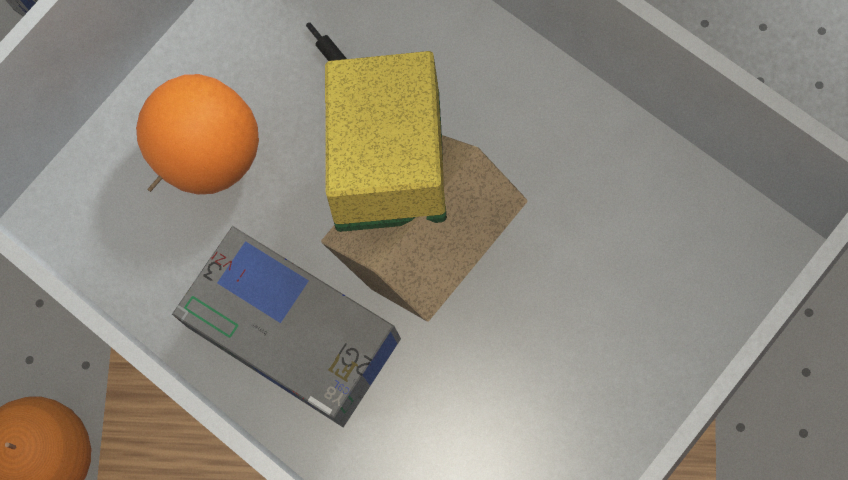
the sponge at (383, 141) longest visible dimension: 9.4 centimetres
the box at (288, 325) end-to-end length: 11.1 centimetres
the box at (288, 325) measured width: 6.0 centimetres
